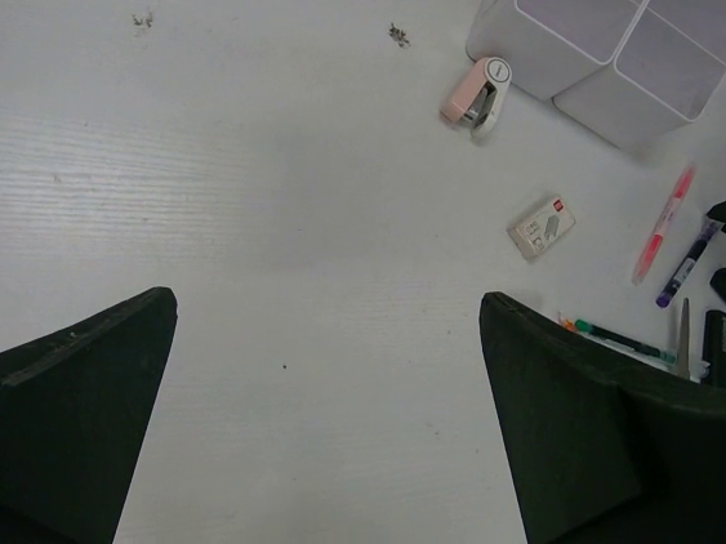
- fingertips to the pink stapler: 30.3 centimetres
